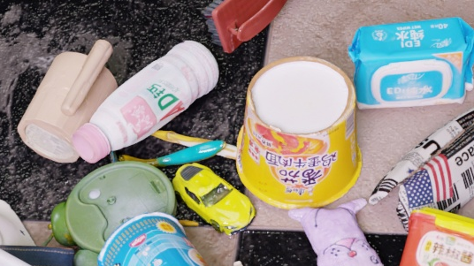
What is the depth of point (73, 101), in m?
0.890
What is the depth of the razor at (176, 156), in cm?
91.4
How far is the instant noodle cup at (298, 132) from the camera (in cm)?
85.2
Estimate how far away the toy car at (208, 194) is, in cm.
87.0
